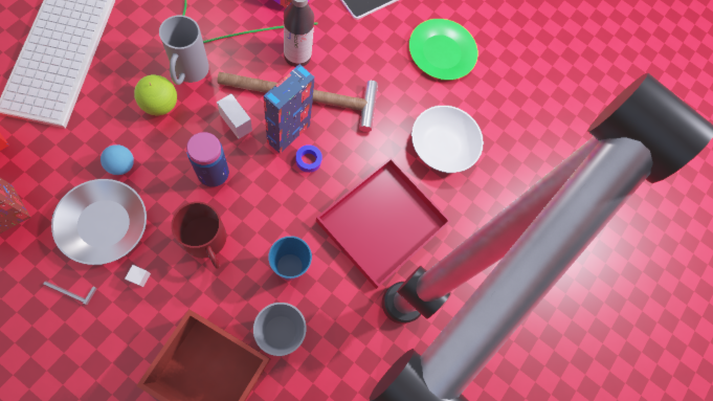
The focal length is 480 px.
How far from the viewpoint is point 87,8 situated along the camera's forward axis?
1018 millimetres

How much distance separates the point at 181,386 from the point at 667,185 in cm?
110.1

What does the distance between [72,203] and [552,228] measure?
84.8 cm

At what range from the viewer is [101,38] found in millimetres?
1019

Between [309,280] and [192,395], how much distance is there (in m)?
0.287

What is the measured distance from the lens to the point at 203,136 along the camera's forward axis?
849mm

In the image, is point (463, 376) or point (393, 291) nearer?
point (463, 376)

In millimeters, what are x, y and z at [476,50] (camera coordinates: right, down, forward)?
(275, -341, 1124)

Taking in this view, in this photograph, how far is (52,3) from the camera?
3.314 feet

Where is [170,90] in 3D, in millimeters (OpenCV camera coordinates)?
(-361, -212, 939)

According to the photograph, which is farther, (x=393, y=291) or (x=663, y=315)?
(x=663, y=315)

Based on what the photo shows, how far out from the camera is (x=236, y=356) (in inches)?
33.51

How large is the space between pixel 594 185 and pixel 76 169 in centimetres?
90.7

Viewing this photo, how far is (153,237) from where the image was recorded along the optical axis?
90.2cm

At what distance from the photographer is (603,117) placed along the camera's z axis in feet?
1.279

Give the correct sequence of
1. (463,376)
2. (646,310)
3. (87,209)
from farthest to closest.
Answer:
(646,310)
(87,209)
(463,376)

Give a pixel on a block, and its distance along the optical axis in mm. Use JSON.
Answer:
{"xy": [137, 275], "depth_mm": 849}

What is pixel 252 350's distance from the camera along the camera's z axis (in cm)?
78.7
